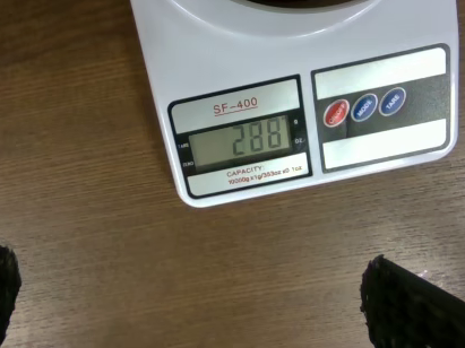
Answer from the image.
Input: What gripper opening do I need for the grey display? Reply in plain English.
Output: A gripper closing on the grey display needs an opening of about 0.7 inches.
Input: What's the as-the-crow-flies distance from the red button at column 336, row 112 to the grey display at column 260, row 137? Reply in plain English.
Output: As the crow flies, the red button at column 336, row 112 to the grey display at column 260, row 137 is 1.6 inches.
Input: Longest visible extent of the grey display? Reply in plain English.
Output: In real life, the grey display is about 2.0 inches long.
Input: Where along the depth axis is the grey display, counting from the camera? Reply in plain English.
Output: The grey display sits 7.6 inches from the camera.
